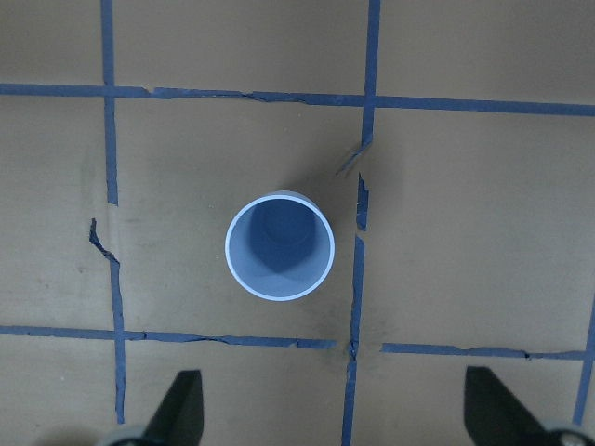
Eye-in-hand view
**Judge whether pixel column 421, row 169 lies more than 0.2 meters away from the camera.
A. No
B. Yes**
B. Yes

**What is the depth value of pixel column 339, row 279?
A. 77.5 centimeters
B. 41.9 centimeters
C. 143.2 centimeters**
B. 41.9 centimeters

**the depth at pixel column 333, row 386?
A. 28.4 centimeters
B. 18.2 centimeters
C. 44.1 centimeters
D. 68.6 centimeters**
C. 44.1 centimeters

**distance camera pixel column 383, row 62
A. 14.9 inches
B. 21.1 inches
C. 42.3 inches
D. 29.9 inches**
A. 14.9 inches

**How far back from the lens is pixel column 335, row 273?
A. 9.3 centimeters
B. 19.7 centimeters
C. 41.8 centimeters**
C. 41.8 centimeters

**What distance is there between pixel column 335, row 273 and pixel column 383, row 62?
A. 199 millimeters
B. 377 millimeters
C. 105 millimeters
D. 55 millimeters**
A. 199 millimeters

